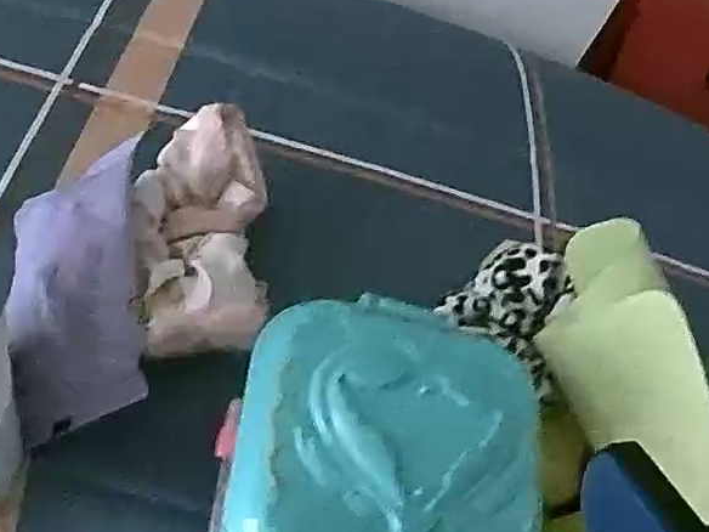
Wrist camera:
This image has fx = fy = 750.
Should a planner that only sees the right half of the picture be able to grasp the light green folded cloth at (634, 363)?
yes
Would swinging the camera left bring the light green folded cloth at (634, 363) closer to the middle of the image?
no
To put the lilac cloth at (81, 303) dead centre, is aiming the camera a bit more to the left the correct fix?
yes
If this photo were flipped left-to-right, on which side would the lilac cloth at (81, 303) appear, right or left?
right
